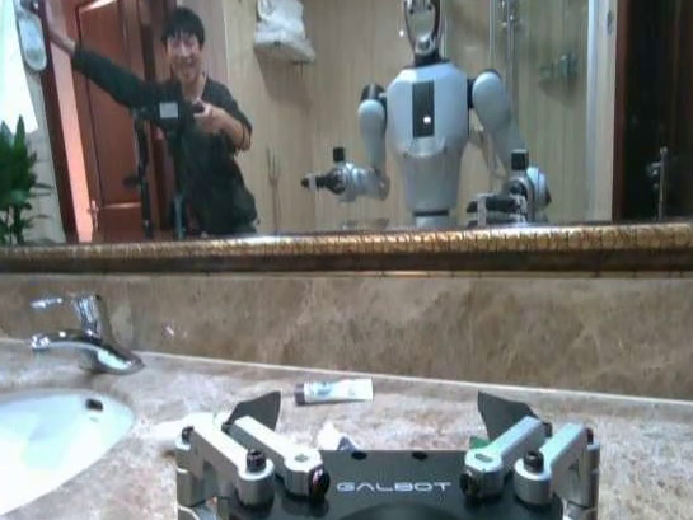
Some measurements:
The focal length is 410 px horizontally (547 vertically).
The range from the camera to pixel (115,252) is 85.8 cm.
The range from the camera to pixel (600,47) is 179.3 cm.
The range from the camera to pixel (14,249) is 98.8 cm.
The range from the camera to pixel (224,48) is 232.3 cm.
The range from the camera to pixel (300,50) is 274.3 cm.
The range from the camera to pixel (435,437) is 51.1 cm.
